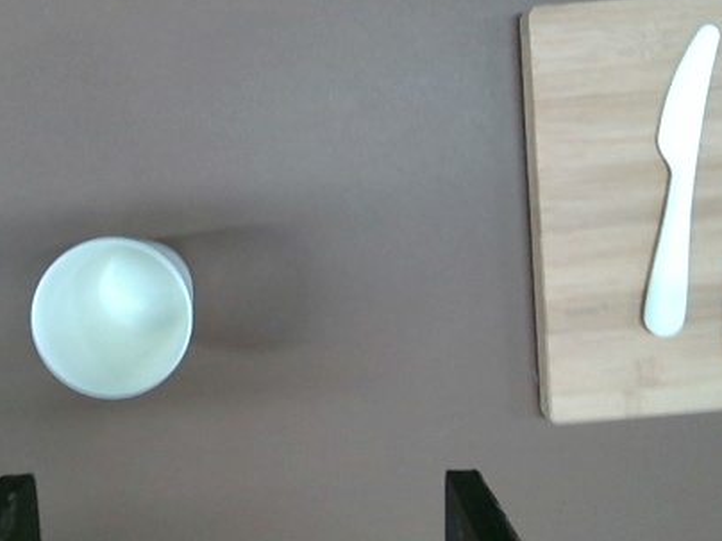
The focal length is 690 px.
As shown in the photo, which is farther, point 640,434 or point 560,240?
point 640,434

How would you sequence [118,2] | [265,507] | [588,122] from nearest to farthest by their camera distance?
[118,2], [588,122], [265,507]

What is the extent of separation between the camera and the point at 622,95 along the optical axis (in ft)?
1.294

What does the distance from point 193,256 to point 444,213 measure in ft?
0.481

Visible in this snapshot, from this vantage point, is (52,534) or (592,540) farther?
(592,540)

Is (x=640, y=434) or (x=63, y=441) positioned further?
(x=640, y=434)

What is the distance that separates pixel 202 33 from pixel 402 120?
124mm

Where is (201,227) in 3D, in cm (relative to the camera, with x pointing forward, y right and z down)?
(39.2, -9.3, -2.5)

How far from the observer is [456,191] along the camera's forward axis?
404mm

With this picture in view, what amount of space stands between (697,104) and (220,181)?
270 millimetres

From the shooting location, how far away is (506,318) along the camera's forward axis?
0.420m

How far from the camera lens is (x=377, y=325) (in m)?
0.411

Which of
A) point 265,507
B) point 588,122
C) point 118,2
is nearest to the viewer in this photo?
point 118,2

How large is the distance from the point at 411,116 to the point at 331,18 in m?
0.072

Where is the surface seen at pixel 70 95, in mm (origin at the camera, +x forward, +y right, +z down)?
(372, -165, -99)

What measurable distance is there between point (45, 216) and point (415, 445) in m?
0.256

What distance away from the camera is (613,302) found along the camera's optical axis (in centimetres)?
41.2

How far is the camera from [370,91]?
39.0cm

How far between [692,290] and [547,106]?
0.135 metres

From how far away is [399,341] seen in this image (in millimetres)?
414

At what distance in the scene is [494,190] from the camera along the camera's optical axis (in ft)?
1.335

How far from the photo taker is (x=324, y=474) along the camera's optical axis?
0.422 metres

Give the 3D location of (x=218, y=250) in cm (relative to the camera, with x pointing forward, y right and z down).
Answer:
(39.5, -8.3, -1.1)
